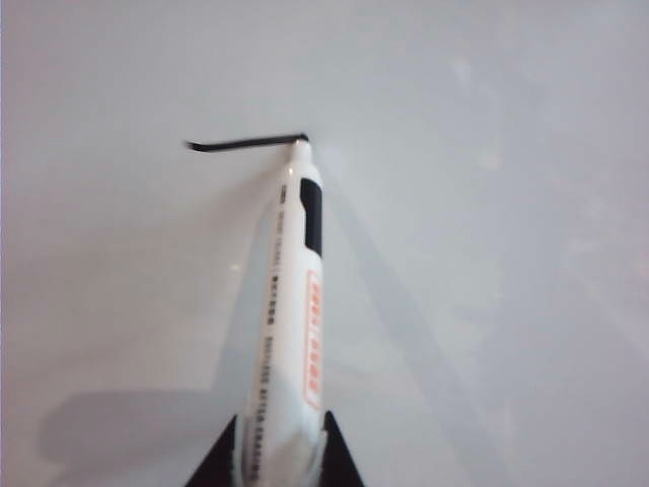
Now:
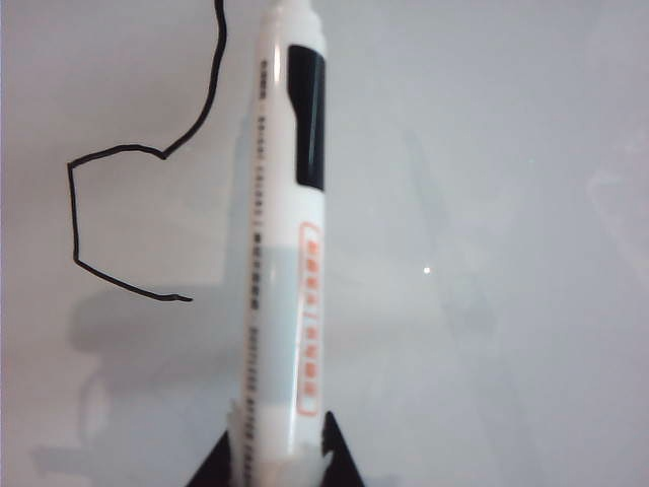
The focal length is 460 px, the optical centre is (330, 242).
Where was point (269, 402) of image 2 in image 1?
moved
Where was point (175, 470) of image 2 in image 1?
out of view
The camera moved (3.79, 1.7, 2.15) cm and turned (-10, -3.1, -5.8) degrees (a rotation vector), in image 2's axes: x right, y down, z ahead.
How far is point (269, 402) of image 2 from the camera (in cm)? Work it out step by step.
Same point in image 1: it moved, so can't triangulate
Estimated depth ≈ 8.4 cm
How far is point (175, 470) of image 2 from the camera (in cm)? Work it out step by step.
Same point in image 1: out of view, so can't triangulate
Estimated depth ≈ 27.0 cm
